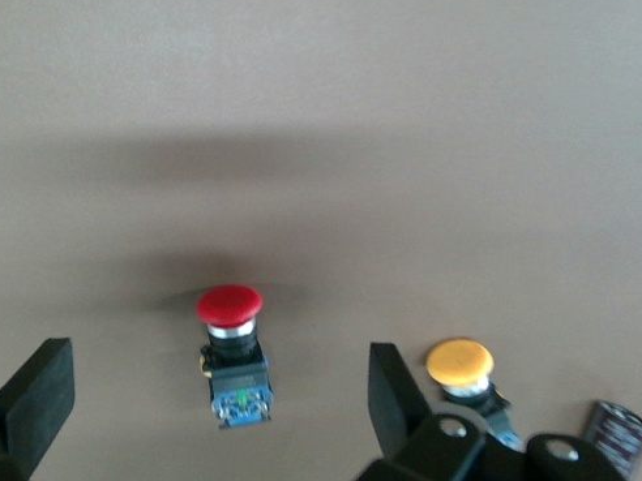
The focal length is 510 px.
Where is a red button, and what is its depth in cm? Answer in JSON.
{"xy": [230, 306], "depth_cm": 29.0}
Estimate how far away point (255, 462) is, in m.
0.335
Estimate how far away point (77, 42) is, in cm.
28.4
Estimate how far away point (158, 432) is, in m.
0.326
